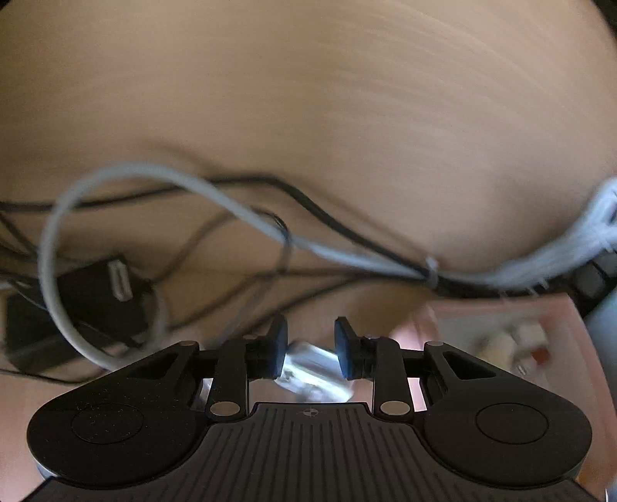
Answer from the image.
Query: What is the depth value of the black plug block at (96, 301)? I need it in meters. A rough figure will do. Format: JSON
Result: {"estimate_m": 0.14}
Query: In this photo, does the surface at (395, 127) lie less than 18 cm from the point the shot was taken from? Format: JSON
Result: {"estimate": true}
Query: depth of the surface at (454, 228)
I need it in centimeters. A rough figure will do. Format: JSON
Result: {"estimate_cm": 21}
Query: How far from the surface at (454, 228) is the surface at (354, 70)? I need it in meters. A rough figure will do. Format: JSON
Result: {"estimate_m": 0.14}
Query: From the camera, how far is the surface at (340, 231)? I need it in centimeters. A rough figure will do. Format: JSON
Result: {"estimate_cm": 18}
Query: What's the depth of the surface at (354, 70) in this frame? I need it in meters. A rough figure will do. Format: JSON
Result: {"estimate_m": 0.12}
